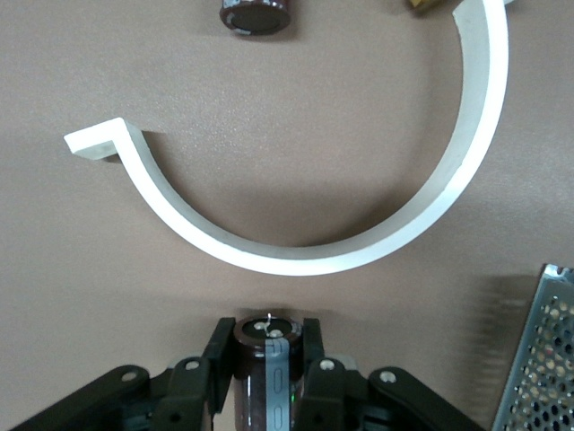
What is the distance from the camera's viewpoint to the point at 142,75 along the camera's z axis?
0.521 ft

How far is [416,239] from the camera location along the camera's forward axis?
0.546ft

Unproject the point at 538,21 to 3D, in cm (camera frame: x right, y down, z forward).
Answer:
(11.0, -8.7, 15.2)

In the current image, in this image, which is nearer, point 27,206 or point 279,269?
point 279,269

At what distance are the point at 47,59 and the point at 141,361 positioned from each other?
0.497ft

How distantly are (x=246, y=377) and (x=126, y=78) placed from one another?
141mm

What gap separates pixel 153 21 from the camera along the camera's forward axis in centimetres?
15.5

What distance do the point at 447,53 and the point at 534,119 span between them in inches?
1.99

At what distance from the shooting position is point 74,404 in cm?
9.6

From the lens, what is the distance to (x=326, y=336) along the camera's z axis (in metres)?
0.174

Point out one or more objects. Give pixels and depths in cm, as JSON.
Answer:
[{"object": "dark brown capacitor", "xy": [267, 360], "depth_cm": 13.2}]

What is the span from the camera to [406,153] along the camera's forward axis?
0.161m

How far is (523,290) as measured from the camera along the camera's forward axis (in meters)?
0.169

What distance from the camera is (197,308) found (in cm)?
17.3

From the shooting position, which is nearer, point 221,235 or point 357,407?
point 357,407

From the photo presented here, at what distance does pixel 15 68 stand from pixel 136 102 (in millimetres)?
57

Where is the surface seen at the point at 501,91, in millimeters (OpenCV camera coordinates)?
(83, -50, 135)

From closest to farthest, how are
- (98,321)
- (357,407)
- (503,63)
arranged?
(357,407) → (503,63) → (98,321)
